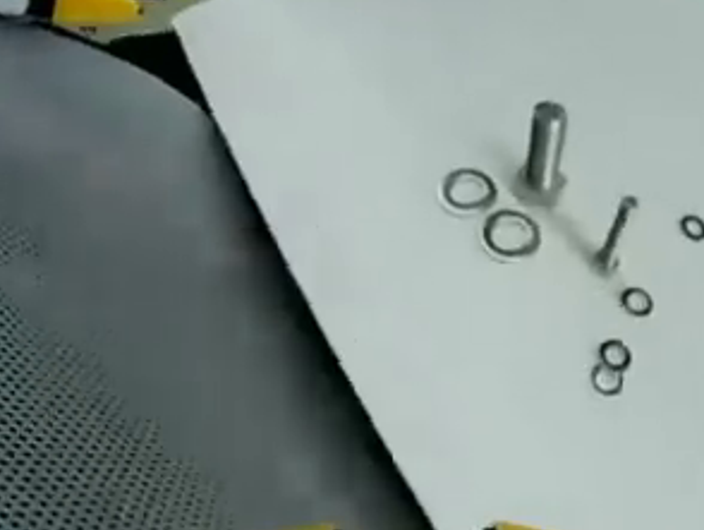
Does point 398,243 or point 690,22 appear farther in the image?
point 690,22

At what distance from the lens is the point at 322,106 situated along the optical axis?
38.2 cm

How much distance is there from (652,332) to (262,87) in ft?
1.15

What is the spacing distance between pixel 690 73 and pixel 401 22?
259 millimetres

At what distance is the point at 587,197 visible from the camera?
29.2 centimetres

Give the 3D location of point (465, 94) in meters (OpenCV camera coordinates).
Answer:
(0.083, -0.128, 0.358)

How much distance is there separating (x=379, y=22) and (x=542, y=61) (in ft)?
0.51

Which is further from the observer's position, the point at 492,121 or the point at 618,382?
the point at 492,121

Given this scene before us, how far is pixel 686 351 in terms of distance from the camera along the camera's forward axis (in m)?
0.23

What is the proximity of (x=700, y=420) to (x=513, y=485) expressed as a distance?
0.354 feet

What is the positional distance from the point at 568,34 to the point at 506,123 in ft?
0.44

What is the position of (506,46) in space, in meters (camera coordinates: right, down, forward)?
(0.125, -0.184, 0.381)

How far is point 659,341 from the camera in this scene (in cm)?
23.7

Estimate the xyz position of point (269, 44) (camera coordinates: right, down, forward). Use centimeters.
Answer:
(-8.0, -21.1, 44.8)

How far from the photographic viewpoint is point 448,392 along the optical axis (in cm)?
25.1

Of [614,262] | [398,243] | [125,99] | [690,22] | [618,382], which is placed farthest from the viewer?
[690,22]

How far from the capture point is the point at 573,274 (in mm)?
268

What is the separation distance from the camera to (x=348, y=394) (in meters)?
0.28

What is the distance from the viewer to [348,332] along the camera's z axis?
28.0 centimetres

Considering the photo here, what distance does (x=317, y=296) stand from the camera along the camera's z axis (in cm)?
29.6

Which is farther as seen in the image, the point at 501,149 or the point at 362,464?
the point at 501,149

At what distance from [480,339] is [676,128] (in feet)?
0.74

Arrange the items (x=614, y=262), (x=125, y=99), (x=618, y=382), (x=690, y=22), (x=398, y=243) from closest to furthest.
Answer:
(x=618, y=382)
(x=614, y=262)
(x=398, y=243)
(x=125, y=99)
(x=690, y=22)
